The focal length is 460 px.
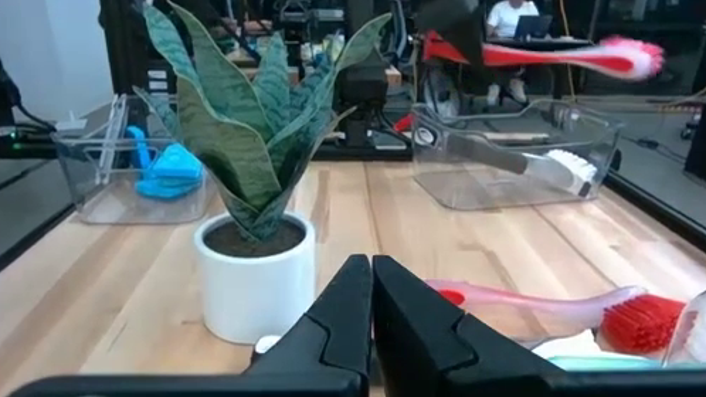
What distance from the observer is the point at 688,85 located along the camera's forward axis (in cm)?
439.7

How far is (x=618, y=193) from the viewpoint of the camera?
65.5 cm

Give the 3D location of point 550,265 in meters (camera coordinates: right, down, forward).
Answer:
(0.200, 0.068, 0.473)

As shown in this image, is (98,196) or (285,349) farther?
(98,196)

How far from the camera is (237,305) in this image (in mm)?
341

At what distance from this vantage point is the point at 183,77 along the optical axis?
269mm

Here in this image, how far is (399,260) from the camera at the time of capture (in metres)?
0.48

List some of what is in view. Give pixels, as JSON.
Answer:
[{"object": "red-headed dish brush", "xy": [552, 53]}]

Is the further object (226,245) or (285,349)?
(226,245)

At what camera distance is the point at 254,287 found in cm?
33.5

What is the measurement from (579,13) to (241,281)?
16.830ft

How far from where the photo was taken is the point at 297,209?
0.58m

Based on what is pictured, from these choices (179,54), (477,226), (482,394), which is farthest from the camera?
(477,226)

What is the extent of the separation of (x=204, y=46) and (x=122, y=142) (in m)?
0.41

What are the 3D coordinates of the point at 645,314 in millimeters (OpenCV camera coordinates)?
(222, 88, 355)

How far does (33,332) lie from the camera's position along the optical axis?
0.35 meters

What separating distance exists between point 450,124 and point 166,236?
380 mm

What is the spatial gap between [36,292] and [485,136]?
0.52 m
